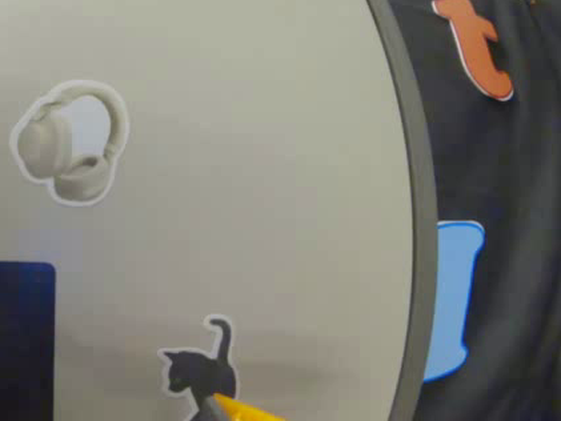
Prompt: Distance between the surface at (x=228, y=20) and the surface at (x=281, y=69) please
Answer in centimetres.
Response: Best guess: 4.3 cm.

Prompt: Distance between the surface at (x=19, y=419) and the surface at (x=185, y=9) please
Answer in centimetres.
Response: Best guess: 23.4 cm.

Prompt: Distance between the surface at (x=296, y=160) and the surface at (x=412, y=288) please
Answer in centimetres.
Response: Best guess: 11.2 cm.

